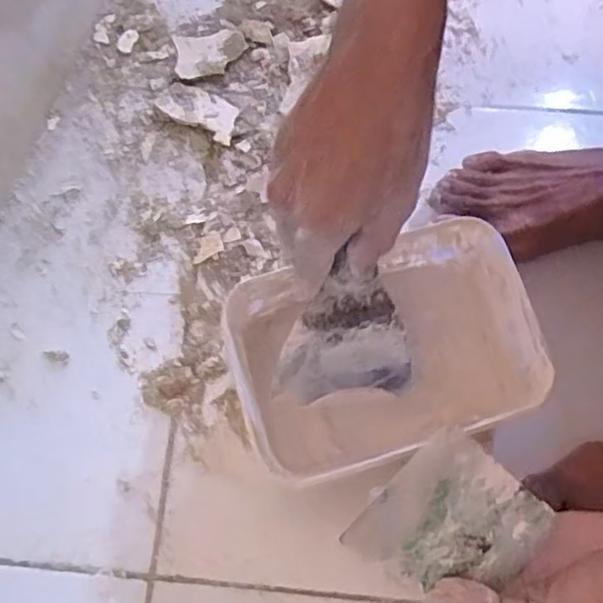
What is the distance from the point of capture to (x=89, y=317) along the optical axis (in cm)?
49.0

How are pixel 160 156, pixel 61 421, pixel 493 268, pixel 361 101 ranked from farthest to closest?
1. pixel 160 156
2. pixel 61 421
3. pixel 493 268
4. pixel 361 101

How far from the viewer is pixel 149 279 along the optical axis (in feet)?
1.631

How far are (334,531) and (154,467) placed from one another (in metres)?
0.139

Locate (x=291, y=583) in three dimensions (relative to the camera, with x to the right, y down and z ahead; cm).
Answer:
(-0.7, 19.4, 42.3)

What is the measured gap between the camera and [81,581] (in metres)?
0.429

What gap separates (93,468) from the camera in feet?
1.489

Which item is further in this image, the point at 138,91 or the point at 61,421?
the point at 138,91

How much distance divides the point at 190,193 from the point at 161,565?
0.290 metres

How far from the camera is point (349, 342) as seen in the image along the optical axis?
1.280ft

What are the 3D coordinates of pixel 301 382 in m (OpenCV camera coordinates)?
(0.000, 0.053, 0.401)

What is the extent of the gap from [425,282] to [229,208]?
173mm

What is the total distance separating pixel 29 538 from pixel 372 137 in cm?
37.4

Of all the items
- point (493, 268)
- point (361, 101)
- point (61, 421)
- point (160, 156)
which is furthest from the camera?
point (160, 156)

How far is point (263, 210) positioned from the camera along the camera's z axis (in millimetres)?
509

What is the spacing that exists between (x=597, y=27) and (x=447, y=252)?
0.274 meters

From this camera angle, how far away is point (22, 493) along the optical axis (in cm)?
45.1

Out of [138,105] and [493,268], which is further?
[138,105]

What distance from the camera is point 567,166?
1.556ft

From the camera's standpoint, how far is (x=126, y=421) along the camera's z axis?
18.18 inches

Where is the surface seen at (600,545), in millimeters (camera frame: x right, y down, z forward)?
(155, 127, 319)

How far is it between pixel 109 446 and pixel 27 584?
0.106 meters
